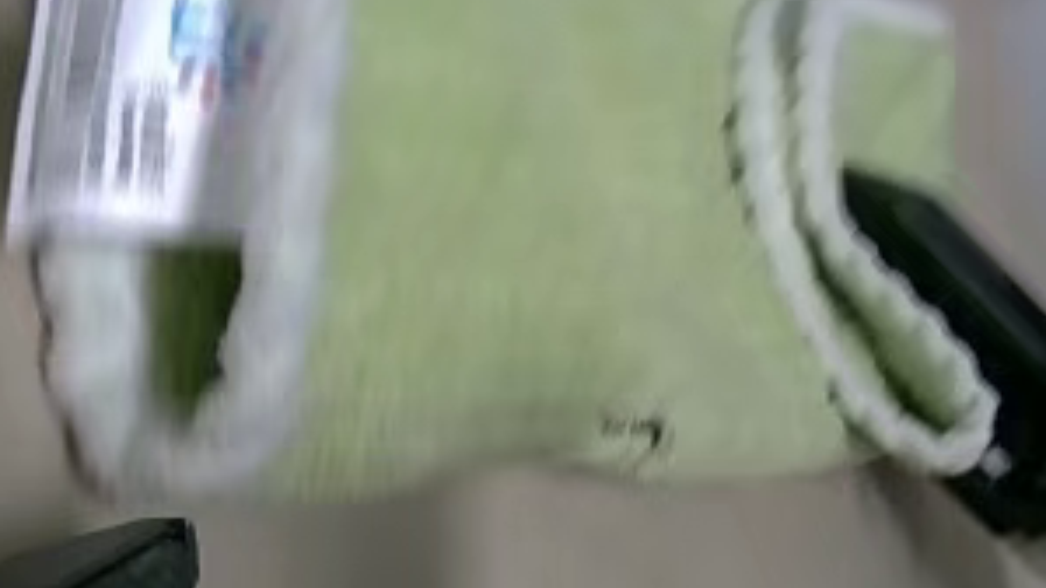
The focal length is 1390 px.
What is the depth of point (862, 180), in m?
0.313
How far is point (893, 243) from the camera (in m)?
0.315
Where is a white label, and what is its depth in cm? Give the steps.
Pixel: (127, 82)
Edge pixels: (26, 73), (239, 84)
Span in pixels = √((239 − 26)² + (84 − 73)²) = 213 px
Actual span ≈ 1.9 cm
Distance = focal length × actual span ÷ span in pixels = 1390 × 1.9 ÷ 213 = 12.4 cm
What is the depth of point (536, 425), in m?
0.179
